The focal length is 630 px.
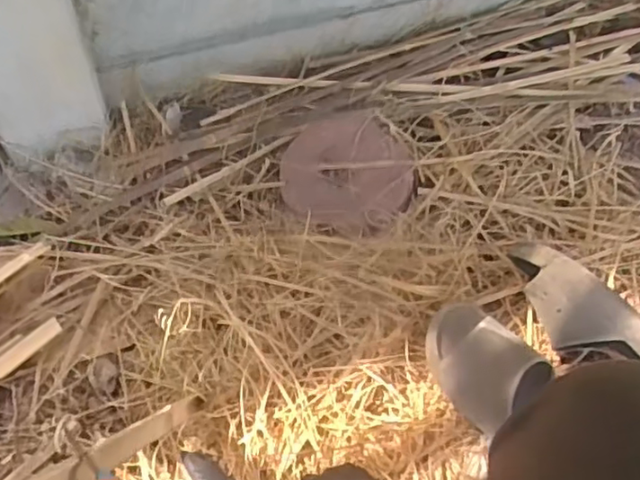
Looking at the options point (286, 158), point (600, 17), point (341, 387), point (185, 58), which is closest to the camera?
point (341, 387)

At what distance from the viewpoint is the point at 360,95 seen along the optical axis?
1097 mm

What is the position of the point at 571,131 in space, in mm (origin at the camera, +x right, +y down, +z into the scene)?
(431, -186, 1075)

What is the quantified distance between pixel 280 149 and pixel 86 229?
0.340 metres

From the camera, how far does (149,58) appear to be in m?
1.107

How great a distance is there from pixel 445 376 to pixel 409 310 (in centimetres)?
10.9

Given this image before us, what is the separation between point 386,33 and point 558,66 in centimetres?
33.2

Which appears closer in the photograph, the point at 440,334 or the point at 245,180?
the point at 440,334

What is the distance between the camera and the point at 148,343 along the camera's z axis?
2.935 feet

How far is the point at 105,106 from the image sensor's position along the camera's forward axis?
1101mm

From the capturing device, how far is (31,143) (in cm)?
105.2

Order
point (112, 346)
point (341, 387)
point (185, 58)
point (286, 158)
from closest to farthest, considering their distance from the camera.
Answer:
point (341, 387) < point (112, 346) < point (286, 158) < point (185, 58)

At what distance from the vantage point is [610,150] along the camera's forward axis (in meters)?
1.079

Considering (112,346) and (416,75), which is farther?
(416,75)

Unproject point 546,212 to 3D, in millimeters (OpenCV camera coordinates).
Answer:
(355, -43, 978)

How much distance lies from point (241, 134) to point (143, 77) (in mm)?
226

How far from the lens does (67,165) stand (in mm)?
1072

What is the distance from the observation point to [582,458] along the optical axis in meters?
0.344

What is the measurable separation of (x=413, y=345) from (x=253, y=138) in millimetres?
438

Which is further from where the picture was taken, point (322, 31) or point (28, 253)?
point (322, 31)

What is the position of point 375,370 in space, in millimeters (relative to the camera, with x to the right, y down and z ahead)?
(72, 170, 812)

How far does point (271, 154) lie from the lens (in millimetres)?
1044

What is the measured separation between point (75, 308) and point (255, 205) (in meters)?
0.314
